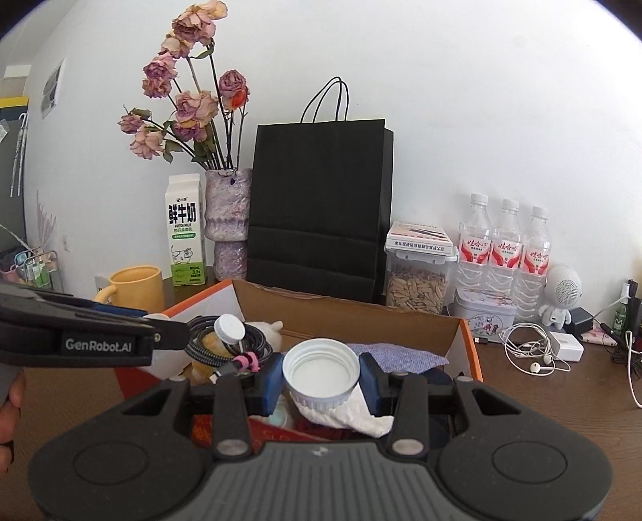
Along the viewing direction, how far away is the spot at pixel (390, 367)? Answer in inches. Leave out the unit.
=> 10.1
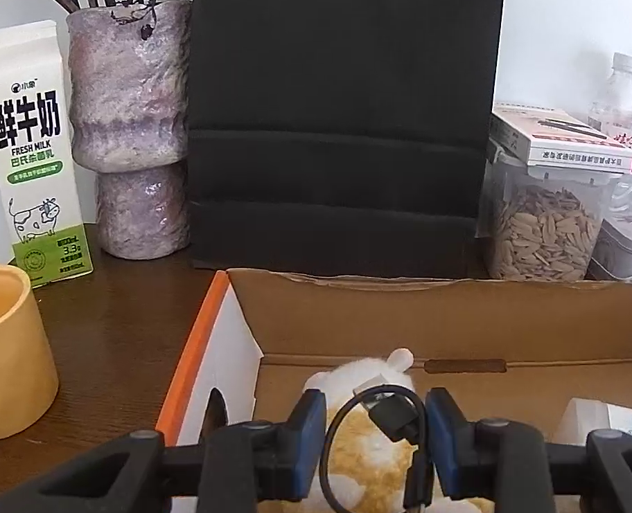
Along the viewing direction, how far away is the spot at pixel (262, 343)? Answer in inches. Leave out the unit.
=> 13.4
